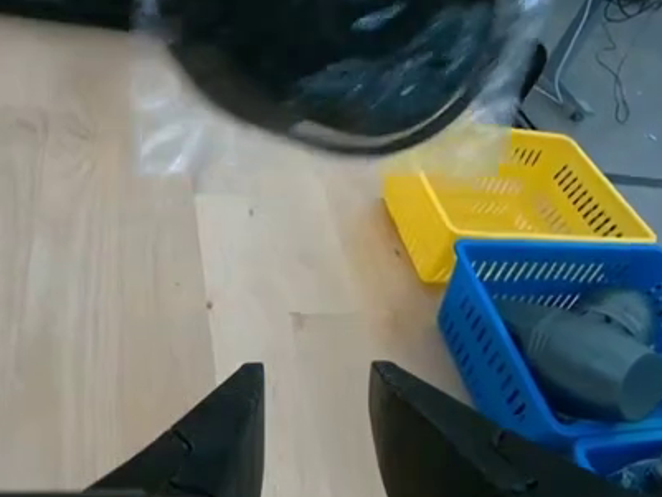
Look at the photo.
On screen, must the blue plastic bin at pixel column 545, row 273 move down or up to reach the yellow bin at pixel column 548, row 198?
up
Identify the direction, left or right, in which the yellow bin at pixel column 548, row 198 must move to be horizontally centred in the picture.
left
State whether the fingertips appear to the right or left of the blue plastic bin at pixel column 545, row 273 in the image.
left
Does 19 in of forward motion undershoot the blue plastic bin at pixel column 545, row 273, in terms of where the gripper's fingertips end up?
no
